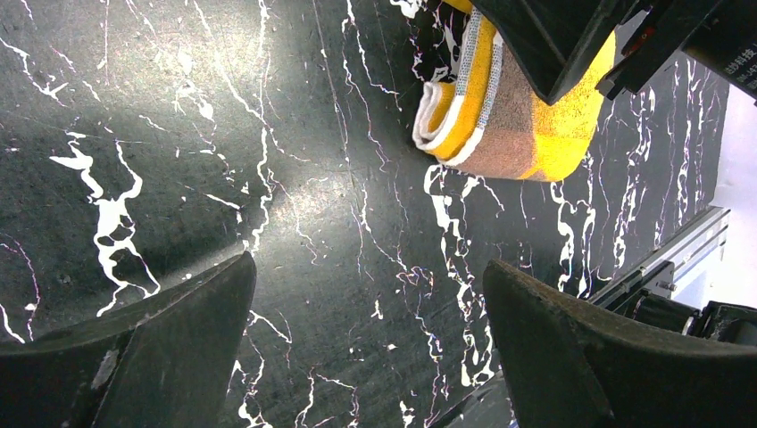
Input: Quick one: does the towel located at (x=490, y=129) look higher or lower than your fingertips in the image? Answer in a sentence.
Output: The towel located at (x=490, y=129) is higher in the image.
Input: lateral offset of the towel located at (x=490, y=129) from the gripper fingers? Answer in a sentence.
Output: The left-right offset of the towel with respect to the end effector is 7.2 centimetres right.
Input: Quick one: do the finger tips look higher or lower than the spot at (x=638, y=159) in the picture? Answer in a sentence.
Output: The finger tips are lower in the picture.
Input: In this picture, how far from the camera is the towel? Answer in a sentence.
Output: From the look of it, the towel is 22.9 centimetres from the camera.
